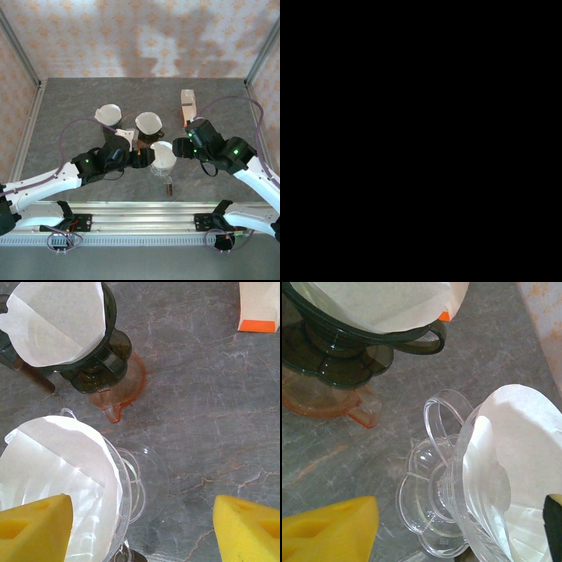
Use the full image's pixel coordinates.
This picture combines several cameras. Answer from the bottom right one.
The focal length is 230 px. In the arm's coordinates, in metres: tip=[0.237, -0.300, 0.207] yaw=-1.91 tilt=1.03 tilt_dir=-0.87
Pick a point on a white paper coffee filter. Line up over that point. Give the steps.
White paper coffee filter: pixel (531, 456)
Going straight down, the gripper lands at: (342, 511)
Offset right in the picture: about 0.080 m
Offset up in the picture: about 0.036 m
Picture right, in the arm's axes = (cos(yaw), sin(yaw)) = (cos(-1.91), sin(-1.91)) = (-0.333, -0.943)
Picture up, in the arm's axes = (-sin(yaw), cos(yaw)) = (0.943, -0.333)
Move = offset right * picture right + offset up * picture up = 0.080 * (-0.333, -0.943) + 0.036 * (0.943, -0.333) = (0.007, -0.087) m
New position = tip + move = (0.237, -0.300) + (0.007, -0.087) = (0.244, -0.387) m
Distance to move = sqrt(0.007^2 + (-0.087)^2) = 0.087 m
Lined up already (within 0.02 m)? 0.087 >= 0.02, so no
